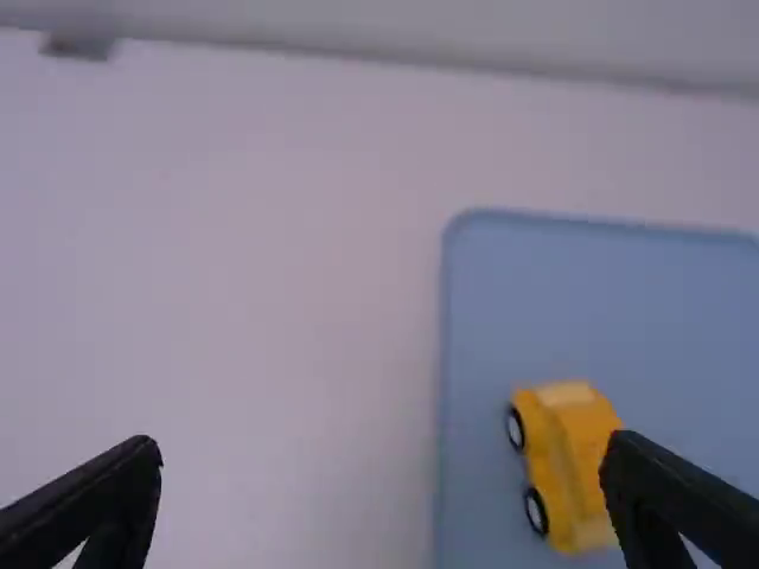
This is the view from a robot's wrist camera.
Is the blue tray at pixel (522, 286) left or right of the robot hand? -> right
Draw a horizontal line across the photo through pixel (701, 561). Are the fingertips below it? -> no
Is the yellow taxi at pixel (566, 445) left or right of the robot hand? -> right
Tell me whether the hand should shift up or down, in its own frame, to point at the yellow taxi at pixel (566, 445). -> down
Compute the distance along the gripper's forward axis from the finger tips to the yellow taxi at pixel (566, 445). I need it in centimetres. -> about 12.0 centimetres
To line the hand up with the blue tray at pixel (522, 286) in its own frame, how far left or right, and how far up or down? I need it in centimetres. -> 10.4 centimetres right / 7.7 centimetres down
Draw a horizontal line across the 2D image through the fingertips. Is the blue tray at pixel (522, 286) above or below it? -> above
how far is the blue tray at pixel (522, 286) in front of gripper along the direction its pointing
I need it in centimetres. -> about 24.6 centimetres
